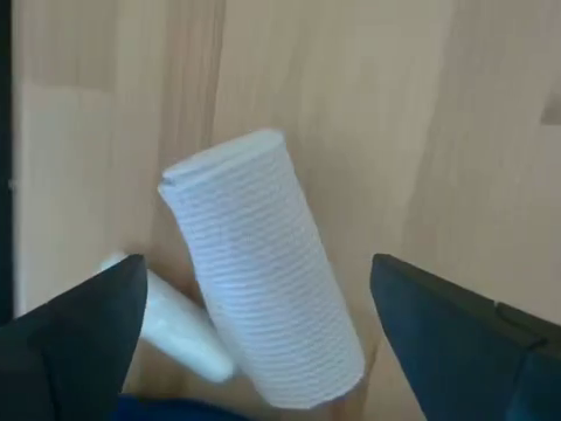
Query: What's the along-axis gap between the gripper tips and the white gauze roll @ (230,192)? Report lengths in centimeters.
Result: About 2.8 centimeters along the axis.
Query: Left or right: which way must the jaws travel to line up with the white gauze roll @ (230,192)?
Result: From what I can see, left.
